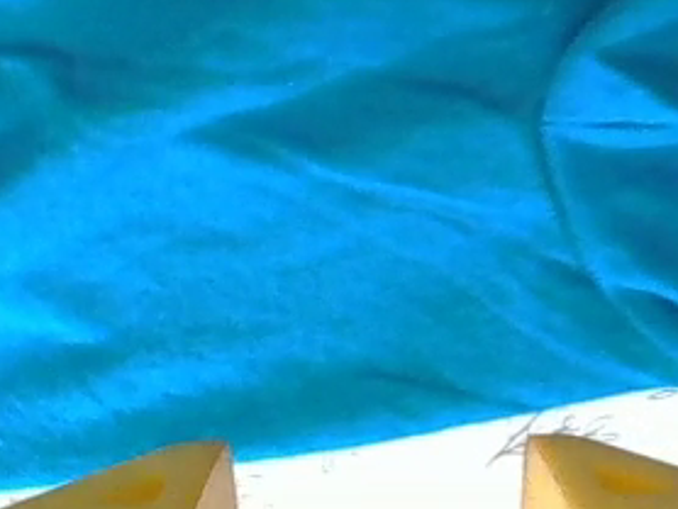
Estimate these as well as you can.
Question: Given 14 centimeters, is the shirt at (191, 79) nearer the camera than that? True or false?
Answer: False

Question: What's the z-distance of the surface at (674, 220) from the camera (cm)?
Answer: 16.7 centimeters

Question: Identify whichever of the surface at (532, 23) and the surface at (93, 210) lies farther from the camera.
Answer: The surface at (93, 210)

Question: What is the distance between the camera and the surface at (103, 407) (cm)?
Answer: 21.4 centimeters

